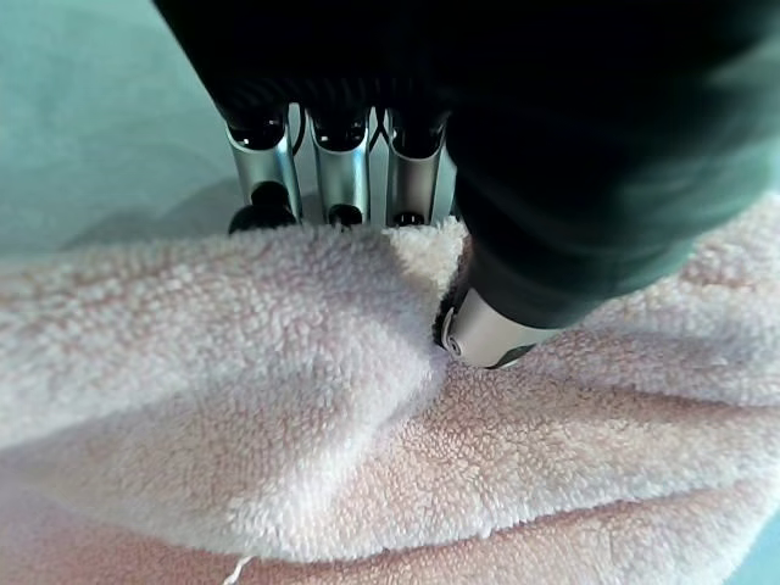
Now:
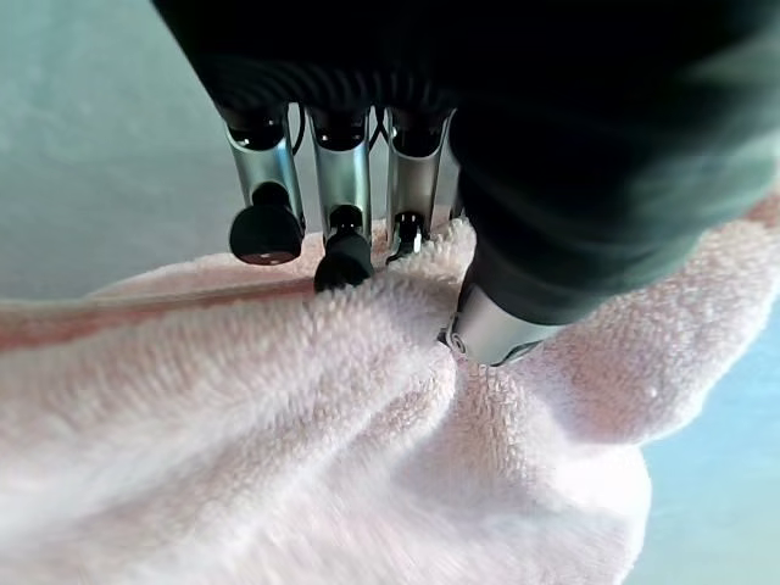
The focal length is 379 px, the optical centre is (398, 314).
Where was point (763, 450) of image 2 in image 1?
out of view
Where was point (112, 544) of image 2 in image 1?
out of view
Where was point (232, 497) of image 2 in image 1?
out of view
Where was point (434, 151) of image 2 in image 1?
on the gripper
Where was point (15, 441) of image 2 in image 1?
out of view
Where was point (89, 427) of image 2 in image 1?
out of view
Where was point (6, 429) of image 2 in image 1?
out of view
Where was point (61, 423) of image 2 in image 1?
out of view
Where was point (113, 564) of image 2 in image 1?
out of view
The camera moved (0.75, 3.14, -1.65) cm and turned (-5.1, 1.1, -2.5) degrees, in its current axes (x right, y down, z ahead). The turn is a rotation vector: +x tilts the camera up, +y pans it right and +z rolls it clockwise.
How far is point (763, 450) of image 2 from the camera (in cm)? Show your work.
Same point in image 1: out of view, so can't triangulate
Depth by eye ≈ 30.1 cm
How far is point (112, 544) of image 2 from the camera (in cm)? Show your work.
Same point in image 1: out of view, so can't triangulate
Depth by eye ≈ 12.5 cm
